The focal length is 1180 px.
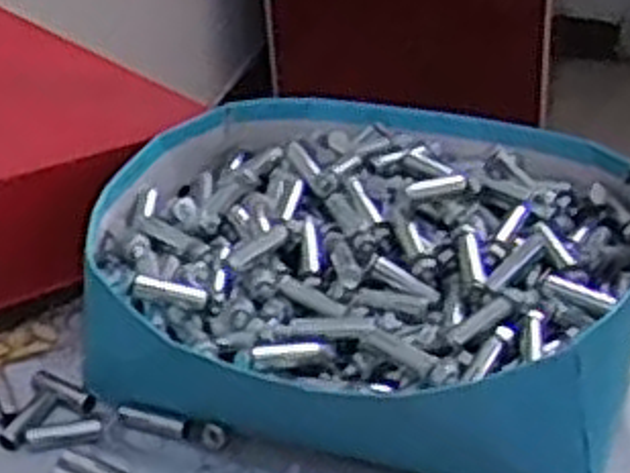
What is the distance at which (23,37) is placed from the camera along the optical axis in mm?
876

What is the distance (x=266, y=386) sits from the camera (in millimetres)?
550

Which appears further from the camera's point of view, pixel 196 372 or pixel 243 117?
pixel 243 117

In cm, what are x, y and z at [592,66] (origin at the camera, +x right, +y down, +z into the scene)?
(67.5, -41.4, 286.8)

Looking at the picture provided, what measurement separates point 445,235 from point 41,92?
30.0cm

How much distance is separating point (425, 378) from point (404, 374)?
0.021 metres

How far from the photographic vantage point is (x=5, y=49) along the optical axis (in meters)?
0.851

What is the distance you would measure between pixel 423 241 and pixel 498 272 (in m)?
0.043

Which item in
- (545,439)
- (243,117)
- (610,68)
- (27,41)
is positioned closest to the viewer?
(545,439)

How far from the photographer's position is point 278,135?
747 millimetres

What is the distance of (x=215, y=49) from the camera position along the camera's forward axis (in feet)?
8.010

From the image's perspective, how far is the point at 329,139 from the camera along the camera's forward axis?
28.38 inches

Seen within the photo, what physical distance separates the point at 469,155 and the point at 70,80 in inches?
10.68

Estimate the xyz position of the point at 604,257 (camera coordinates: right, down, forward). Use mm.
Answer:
(156, 11, 632)

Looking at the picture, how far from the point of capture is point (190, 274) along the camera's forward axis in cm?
62.0

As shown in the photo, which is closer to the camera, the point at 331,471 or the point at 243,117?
the point at 331,471

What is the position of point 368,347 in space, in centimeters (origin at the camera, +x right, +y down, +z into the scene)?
(2.6, 5.4, 57.1)

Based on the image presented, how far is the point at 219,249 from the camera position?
2.116 ft

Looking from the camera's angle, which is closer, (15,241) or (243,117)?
(15,241)

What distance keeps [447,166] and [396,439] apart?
211 mm

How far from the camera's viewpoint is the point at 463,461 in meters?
0.570

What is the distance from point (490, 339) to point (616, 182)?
16.0 cm

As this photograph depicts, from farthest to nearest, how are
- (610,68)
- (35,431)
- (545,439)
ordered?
1. (610,68)
2. (35,431)
3. (545,439)
